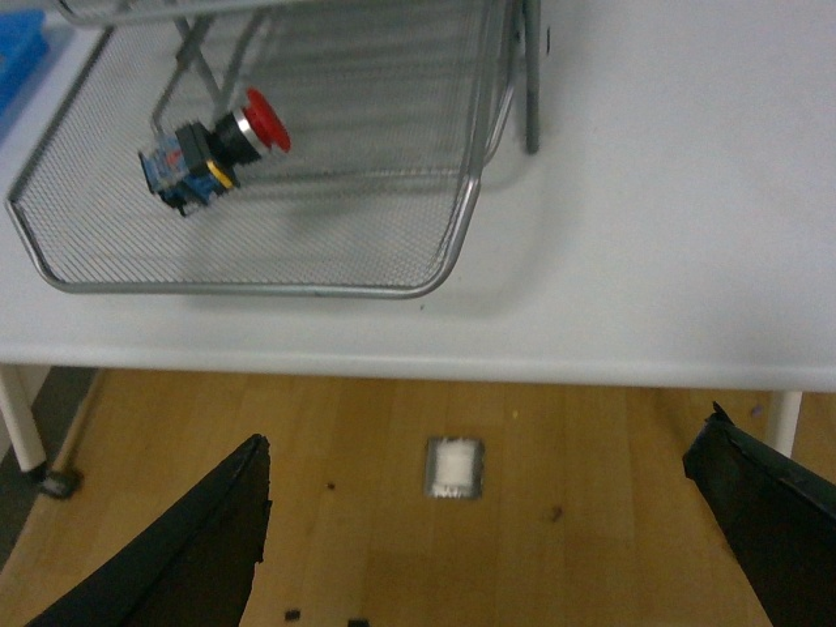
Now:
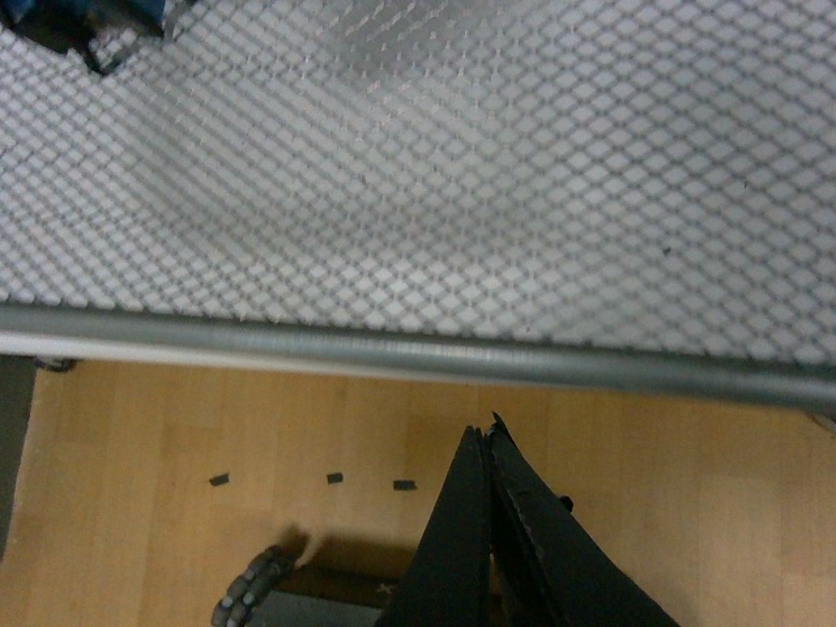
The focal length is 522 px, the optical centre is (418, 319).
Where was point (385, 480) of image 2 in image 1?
[340, 614]
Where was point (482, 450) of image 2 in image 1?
on the gripper
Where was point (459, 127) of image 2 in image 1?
[339, 257]
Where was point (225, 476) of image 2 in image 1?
hidden
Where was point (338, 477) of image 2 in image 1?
[296, 611]
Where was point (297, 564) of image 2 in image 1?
out of view
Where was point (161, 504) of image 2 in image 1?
out of view
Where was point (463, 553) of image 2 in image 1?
on the gripper
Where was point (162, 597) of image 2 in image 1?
out of view
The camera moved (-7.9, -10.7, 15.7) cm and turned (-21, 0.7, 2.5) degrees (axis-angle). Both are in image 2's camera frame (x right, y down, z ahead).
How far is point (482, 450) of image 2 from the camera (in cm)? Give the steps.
In image 1: it moves with the camera, so can't triangulate
Depth by eye ≈ 9.1 cm
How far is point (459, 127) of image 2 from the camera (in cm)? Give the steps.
In image 1: (339, 257)
Lens distortion: small
With the camera's turn undone = (339, 257) rotated by (21, -0.7, -2.5) degrees = (315, 48)
Parallax in x = 315 - 459 = -144 px
Pixels from centre = 315 - 418 = -103 px
Depth = (focal length × move right - pixels from centre × move ahead) / parallax = (522 × (-7.9) - (-103) × 15.7) / (-144) = (-4123.8 - (-1617.1)) / (-144) = -2506.7 / (-144) = 17.4 cm
